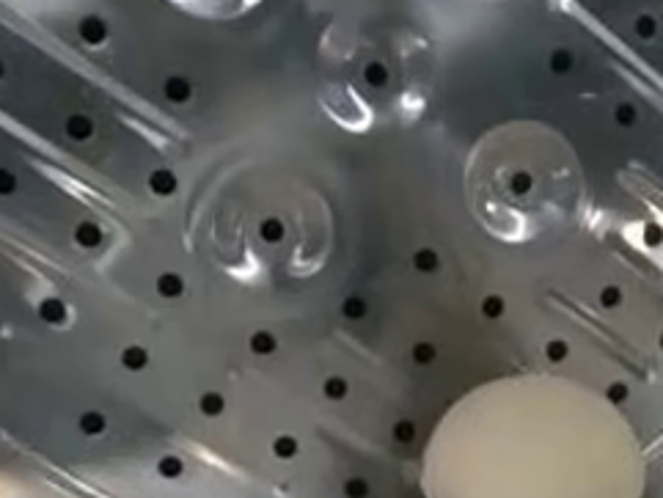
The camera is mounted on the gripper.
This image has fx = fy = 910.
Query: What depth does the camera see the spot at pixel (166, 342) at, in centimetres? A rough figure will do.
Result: ~26 cm
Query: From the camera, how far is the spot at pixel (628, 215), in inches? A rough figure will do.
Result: ~10 in
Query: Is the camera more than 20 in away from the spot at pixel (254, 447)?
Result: No
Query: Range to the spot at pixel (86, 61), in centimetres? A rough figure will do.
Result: ~25 cm
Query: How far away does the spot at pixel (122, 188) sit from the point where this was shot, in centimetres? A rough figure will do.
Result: ~26 cm
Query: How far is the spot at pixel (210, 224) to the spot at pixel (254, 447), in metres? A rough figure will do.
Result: ~0.06 m
